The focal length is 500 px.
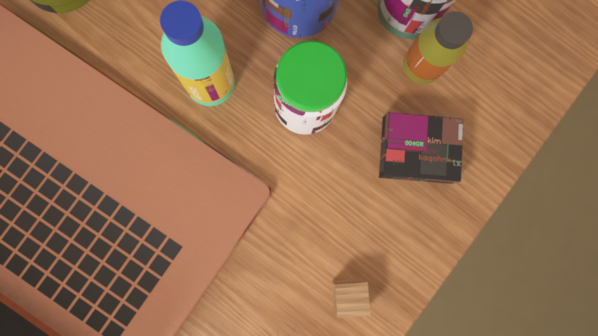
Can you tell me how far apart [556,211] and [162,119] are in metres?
1.268

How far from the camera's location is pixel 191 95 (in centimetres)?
50.0

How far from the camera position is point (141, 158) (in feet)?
1.650

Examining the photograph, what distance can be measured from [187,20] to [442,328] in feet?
4.046

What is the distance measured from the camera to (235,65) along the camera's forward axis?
53.0cm

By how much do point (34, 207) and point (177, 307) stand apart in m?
0.172

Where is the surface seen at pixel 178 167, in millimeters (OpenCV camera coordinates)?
(-121, 0, 503)

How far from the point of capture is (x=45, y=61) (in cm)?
51.0

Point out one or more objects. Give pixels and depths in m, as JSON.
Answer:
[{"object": "bottle", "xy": [438, 47], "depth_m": 0.455}, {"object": "jar", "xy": [309, 87], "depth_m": 0.418}, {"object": "box", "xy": [421, 148], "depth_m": 0.500}]

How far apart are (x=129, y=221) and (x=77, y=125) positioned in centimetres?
11.1

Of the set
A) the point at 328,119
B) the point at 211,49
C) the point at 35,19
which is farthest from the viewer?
the point at 35,19

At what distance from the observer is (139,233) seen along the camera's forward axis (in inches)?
19.43

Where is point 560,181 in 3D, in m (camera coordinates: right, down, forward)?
(0.744, 0.037, 1.427)

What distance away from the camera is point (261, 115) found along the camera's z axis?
0.525 m

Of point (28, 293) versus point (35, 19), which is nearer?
point (28, 293)

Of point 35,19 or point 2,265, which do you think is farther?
point 35,19

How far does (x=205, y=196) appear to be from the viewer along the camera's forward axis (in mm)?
501

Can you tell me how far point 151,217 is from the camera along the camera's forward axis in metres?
0.497
